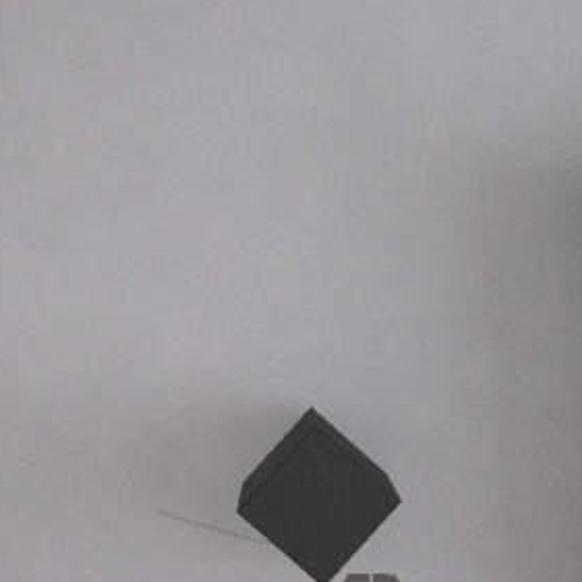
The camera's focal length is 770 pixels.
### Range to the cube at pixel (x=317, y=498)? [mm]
approx. 182 mm

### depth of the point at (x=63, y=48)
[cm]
approx. 20.9 cm

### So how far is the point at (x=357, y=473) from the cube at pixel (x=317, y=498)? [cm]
approx. 1.1 cm

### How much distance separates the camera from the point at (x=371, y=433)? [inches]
approx. 8.3 in

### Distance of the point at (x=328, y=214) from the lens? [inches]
approx. 8.3 in

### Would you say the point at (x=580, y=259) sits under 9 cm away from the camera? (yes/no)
no

